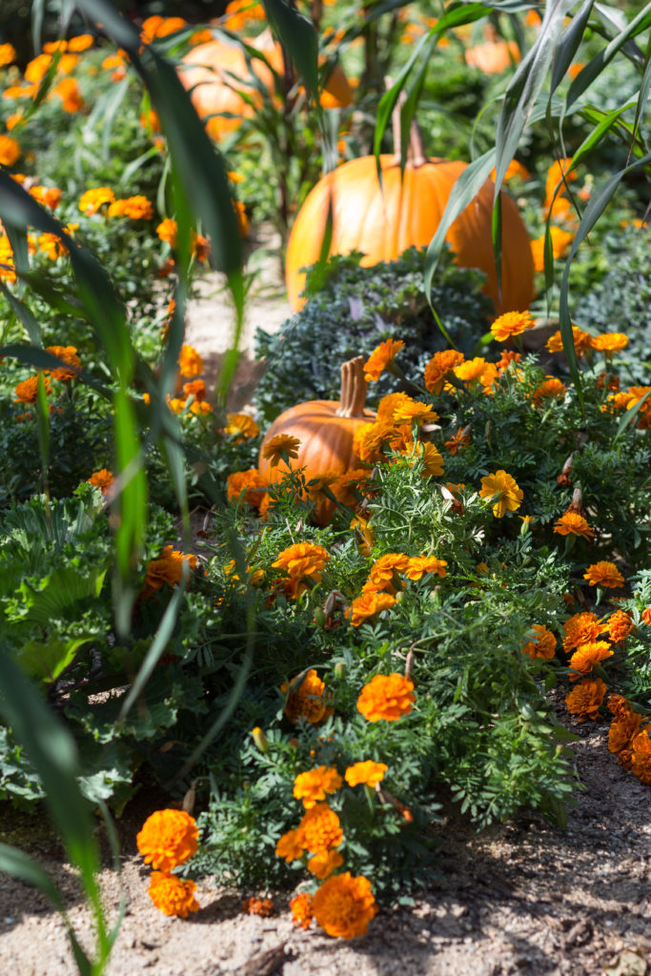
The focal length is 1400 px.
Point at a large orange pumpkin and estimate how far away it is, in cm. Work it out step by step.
Pixel: (408, 225)
Edge pixels: (300, 209), (529, 242)
Span in pixels = sqrt((529 - 300)^2 + (242 - 209)^2) = 231 px
Physical span ≈ 33.6 cm
Depth = focal length * physical span / span in pixels = 1400 * 33.6 / 231 = 203.6 cm
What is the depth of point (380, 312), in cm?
181.0
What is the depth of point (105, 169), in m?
2.508
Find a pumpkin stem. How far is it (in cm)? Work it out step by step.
Pixel: (413, 133)
Edge pixels: (388, 76), (416, 167)
Span in pixels = sqrt((416 - 388)^2 + (167 - 76)^2) = 95 px
Physical span ≈ 14.4 cm
Depth = focal length * physical span / span in pixels = 1400 * 14.4 / 95 = 212.2 cm
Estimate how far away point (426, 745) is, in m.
1.219
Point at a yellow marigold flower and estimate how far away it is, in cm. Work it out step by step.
Pixel: (168, 839)
Edge pixels: (145, 861), (193, 817)
Span in pixels = sqrt((193 - 145)^2 + (861 - 817)^2) = 65 px
Physical span ≈ 5.5 cm
Depth = focal length * physical span / span in pixels = 1400 * 5.5 / 65 = 118.5 cm
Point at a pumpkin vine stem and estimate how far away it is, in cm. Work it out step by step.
Pixel: (353, 389)
Edge pixels: (350, 416), (356, 356)
Span in pixels = sqrt((356 - 350)^2 + (416 - 356)^2) = 60 px
Physical span ≈ 7.1 cm
Depth = focal length * physical span / span in pixels = 1400 * 7.1 / 60 = 165.7 cm
